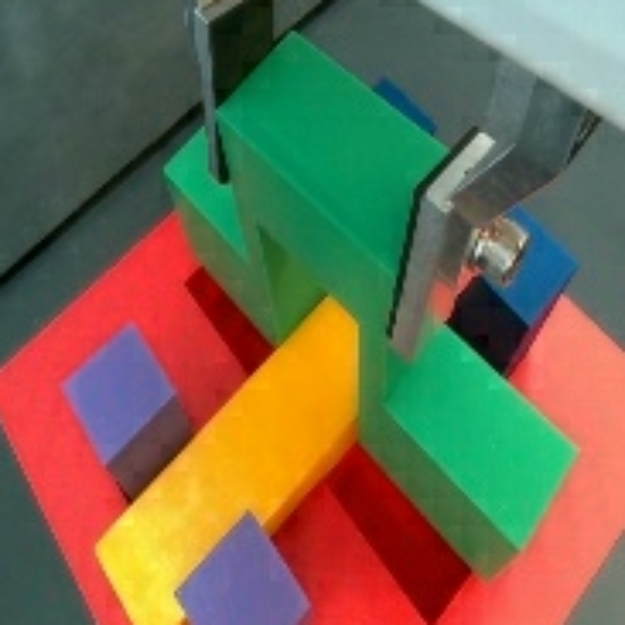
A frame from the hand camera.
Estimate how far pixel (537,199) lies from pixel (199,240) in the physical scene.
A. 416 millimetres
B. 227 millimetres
B
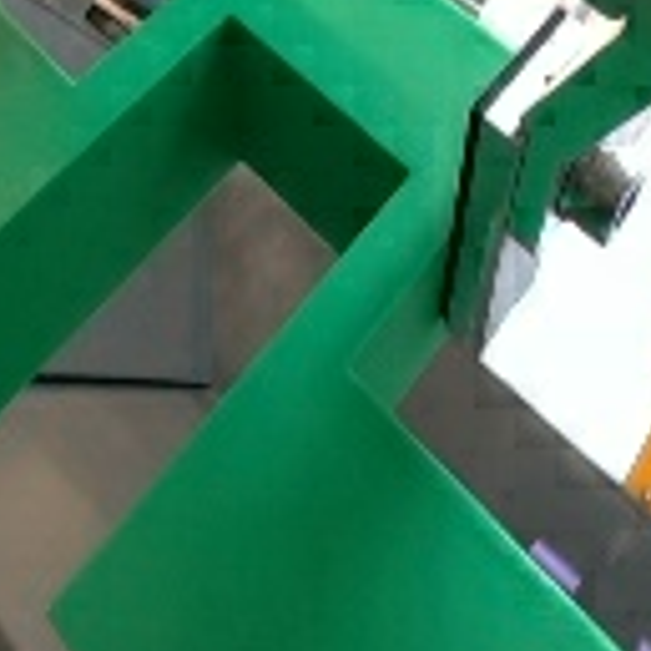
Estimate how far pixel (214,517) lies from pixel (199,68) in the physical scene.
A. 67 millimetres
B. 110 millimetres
A
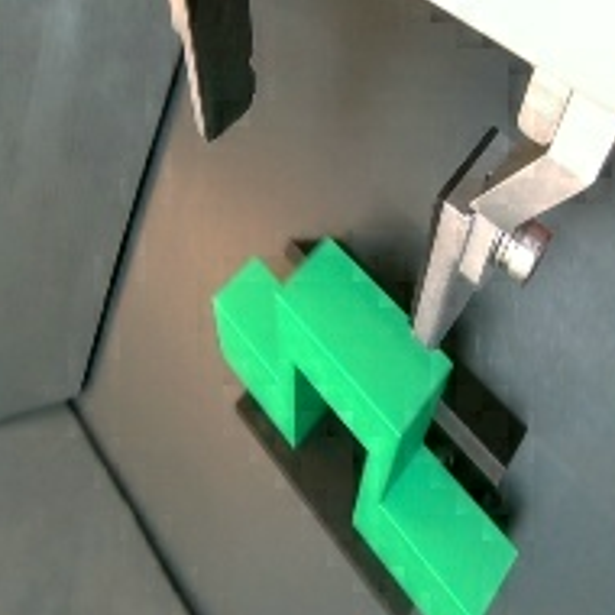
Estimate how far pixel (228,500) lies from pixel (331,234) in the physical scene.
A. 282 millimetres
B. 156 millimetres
B
